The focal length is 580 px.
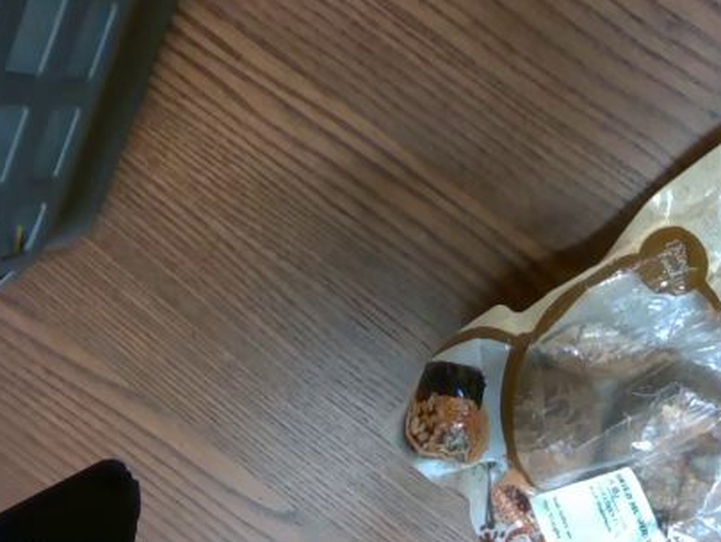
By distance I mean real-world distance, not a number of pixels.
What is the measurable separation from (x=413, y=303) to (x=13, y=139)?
14.4cm

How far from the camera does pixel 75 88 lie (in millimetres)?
206

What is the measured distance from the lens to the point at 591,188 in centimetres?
20.3

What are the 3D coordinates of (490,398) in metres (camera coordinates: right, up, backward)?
(0.046, -0.045, -0.199)

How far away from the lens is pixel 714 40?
18.2cm

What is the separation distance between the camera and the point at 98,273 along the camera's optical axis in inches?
11.01

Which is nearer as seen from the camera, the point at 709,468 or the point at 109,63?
the point at 709,468

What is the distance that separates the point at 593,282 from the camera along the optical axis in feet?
0.627

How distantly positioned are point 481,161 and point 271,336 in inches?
4.59

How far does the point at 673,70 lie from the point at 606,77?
0.023m

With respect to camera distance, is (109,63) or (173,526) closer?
(109,63)

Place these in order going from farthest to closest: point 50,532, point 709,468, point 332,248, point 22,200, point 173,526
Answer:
1. point 173,526
2. point 332,248
3. point 22,200
4. point 709,468
5. point 50,532

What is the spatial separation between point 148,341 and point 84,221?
5.9cm

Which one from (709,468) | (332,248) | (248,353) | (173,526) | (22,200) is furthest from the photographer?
(173,526)

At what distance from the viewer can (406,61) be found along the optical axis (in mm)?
218

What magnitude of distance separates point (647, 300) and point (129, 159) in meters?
0.218

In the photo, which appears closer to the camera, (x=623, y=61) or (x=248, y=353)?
(x=623, y=61)

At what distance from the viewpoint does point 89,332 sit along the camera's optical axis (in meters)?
0.288

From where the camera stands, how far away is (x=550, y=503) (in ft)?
0.660

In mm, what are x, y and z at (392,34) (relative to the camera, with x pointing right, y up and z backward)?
(13, 88, -218)

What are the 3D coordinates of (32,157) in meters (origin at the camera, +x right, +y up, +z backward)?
(-0.106, 0.037, -0.205)

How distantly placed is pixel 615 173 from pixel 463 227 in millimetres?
59

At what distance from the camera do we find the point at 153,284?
0.271m
